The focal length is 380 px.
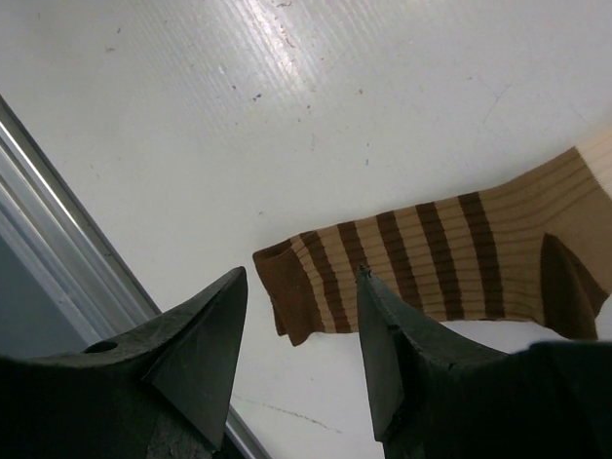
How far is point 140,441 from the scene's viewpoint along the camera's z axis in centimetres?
6.7

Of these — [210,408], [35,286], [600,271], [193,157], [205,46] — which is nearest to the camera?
[210,408]

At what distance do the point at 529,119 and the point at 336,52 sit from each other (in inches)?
4.21

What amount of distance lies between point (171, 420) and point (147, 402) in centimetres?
1.3

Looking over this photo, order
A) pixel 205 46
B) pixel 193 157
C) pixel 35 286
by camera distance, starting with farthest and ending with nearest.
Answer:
pixel 35 286 > pixel 193 157 > pixel 205 46

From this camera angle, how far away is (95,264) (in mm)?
330

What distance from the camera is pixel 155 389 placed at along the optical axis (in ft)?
0.217

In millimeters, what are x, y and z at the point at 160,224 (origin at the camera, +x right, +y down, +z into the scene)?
(-111, -4, 293)

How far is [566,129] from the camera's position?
18.7cm

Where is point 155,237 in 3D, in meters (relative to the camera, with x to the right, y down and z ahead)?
(-0.117, 0.006, 0.299)

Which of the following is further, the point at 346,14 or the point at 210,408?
the point at 346,14

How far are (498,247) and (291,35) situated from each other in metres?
0.165

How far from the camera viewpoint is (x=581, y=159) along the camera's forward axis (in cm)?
18.4

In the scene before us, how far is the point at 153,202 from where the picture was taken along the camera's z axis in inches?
11.29

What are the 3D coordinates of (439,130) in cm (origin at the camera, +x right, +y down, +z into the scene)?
(7.3, -5.4, 20.6)

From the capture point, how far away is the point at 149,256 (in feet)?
1.012

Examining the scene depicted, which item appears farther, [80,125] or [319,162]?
[80,125]

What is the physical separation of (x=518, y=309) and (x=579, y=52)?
0.136 m

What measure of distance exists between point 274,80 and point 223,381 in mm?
174

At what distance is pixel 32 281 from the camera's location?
0.361 m

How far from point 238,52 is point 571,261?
219mm

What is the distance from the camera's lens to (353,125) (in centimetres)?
22.0

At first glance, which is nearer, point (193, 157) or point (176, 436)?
point (176, 436)
